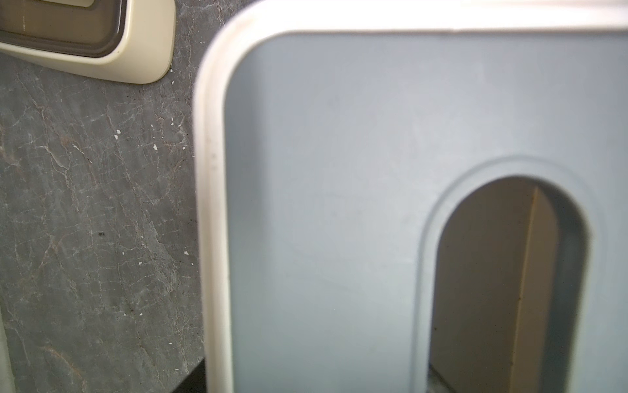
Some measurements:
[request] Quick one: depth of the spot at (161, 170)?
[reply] 28.6 centimeters
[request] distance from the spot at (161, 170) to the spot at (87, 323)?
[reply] 24.5 centimeters
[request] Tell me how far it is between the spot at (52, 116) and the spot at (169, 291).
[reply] 26.1 centimeters
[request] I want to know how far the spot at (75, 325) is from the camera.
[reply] 31.9 centimeters
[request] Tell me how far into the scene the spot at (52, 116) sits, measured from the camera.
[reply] 28.3 centimeters
